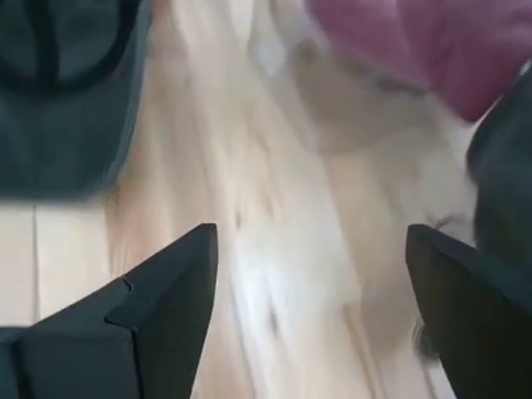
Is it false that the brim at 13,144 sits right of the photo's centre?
Yes
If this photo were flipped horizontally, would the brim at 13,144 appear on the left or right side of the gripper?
Right
